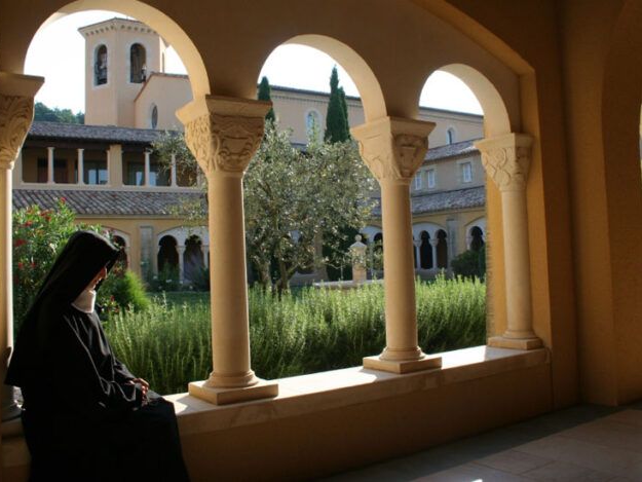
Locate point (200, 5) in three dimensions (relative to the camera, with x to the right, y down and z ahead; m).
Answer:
(-0.74, -1.44, 3.74)

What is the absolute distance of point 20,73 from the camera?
3132 mm

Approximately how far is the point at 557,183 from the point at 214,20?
3328 mm

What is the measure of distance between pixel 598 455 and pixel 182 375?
3418 mm

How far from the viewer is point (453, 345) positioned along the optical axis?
778cm

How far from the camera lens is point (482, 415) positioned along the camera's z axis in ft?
15.9

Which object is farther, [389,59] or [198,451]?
[389,59]

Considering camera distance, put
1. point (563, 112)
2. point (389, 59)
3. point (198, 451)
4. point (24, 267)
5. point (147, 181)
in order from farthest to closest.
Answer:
point (147, 181)
point (24, 267)
point (563, 112)
point (389, 59)
point (198, 451)

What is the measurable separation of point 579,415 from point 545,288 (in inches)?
42.7

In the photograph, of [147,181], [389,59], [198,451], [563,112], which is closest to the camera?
[198,451]

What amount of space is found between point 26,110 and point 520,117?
4.11m

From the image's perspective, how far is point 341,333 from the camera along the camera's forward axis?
698 cm

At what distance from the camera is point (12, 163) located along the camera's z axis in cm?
326

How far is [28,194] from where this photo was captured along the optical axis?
21.1m

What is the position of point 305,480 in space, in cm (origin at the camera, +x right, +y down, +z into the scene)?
(-10, 152, 389)

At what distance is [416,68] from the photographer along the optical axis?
4.83 meters

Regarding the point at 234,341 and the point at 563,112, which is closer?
the point at 234,341

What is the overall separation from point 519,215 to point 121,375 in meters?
3.68

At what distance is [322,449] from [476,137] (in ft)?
119

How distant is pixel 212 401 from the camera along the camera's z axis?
363cm

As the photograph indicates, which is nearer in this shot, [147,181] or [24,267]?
[24,267]

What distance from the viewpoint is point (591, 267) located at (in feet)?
17.7

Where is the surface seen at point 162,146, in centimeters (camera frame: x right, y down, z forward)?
(-488, -291, 1882)
